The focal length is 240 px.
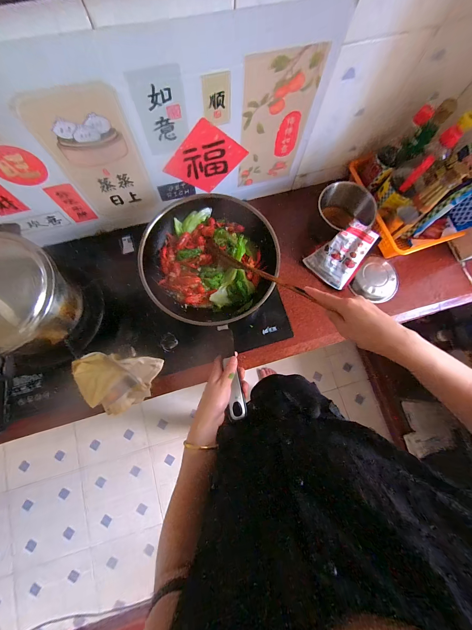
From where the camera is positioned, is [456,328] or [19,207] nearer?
[19,207]

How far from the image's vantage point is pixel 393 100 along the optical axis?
1.831 ft

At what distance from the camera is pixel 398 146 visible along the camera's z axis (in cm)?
59.5

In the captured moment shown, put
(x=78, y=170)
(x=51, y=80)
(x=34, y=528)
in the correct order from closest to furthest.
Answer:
(x=51, y=80), (x=78, y=170), (x=34, y=528)

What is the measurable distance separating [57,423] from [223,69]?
88.5 cm

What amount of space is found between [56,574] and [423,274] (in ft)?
6.727

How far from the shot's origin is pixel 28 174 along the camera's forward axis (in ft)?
1.591

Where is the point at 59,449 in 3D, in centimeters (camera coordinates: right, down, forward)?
(-95.8, 73.0, 129.9)

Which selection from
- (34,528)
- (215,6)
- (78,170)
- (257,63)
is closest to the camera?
(215,6)

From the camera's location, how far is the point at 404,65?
49.2cm

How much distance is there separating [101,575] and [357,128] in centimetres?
207.6

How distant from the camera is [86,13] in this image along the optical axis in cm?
30.9

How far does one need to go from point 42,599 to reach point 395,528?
1757mm

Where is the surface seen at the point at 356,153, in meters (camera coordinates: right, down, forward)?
(0.332, -0.447, 0.661)

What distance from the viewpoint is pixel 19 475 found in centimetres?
126.6

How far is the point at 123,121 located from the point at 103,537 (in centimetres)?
171.9

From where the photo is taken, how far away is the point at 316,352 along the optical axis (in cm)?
140.5

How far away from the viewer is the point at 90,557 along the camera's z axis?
46.86 inches

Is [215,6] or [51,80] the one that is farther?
[51,80]

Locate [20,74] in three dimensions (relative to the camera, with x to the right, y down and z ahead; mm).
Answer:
(-317, -354, 353)

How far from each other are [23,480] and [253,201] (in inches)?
69.73

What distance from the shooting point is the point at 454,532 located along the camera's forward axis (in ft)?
0.930

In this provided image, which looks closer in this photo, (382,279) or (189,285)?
(189,285)
